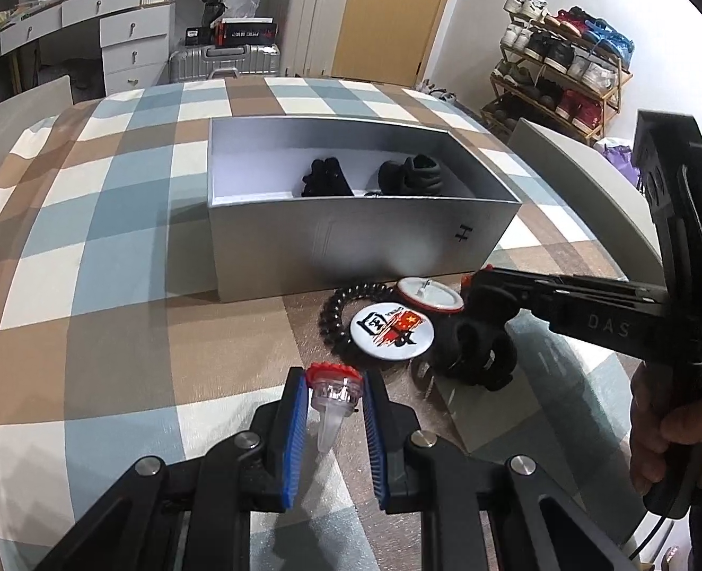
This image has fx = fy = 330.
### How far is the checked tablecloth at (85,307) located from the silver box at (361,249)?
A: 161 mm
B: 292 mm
A

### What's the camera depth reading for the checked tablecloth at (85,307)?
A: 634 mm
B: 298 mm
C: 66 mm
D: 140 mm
D

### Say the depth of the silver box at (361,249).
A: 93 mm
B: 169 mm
B

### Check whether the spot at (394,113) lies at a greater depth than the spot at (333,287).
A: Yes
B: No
A

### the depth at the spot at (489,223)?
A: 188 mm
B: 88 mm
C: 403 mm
A

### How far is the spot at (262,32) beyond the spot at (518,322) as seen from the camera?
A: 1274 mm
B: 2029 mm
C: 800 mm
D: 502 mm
C

